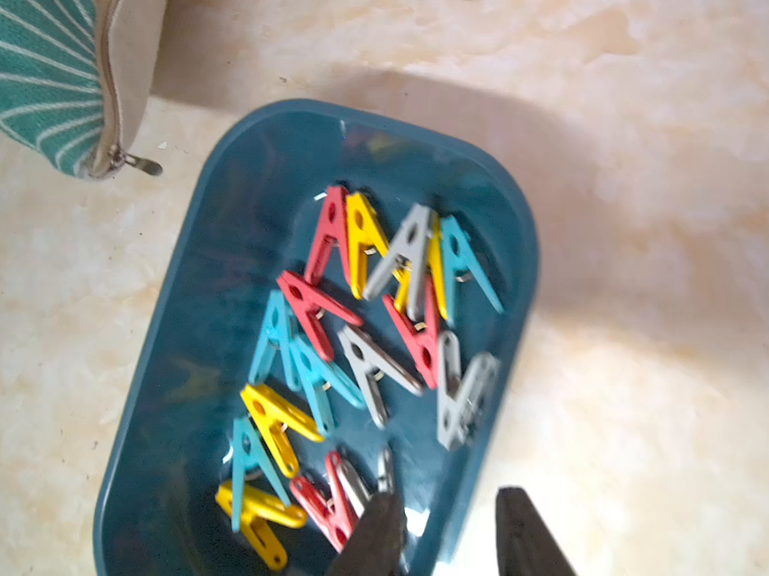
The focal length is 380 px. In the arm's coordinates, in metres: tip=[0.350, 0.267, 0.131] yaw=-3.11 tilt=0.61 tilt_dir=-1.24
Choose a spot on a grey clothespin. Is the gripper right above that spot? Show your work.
Grey clothespin: pixel (464, 401)
Going straight down, the gripper lands at: (483, 460)
Error right in the image: about -0.013 m
Error up in the image: about 0.016 m
Image right, in the arm's axes = (cos(yaw), sin(yaw)) = (cos(-3.11), sin(-3.11)) = (-1.000, -0.032)
Image up, in the arm's axes = (-sin(yaw), cos(yaw)) = (0.032, -1.000)
Move = error right * image right + error up * image up = -0.013 * (-1.000, -0.032) + 0.016 * (0.032, -1.000) = (0.014, -0.016) m
Target = tip + move = (0.350, 0.267) + (0.014, -0.016) = (0.364, 0.251) m
Length of the move = sqrt(0.014^2 + (-0.016)^2) = 0.021 m
Lined up (within 0.02 m)? 0.021 >= 0.02, so no
